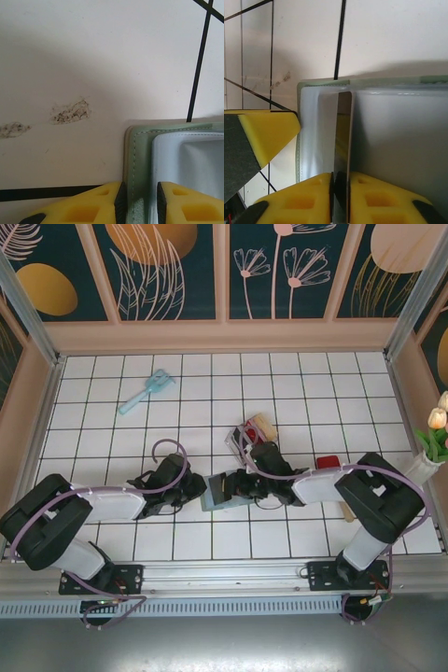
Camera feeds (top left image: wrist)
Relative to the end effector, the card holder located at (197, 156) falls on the right.
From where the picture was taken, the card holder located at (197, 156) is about 11 cm away.
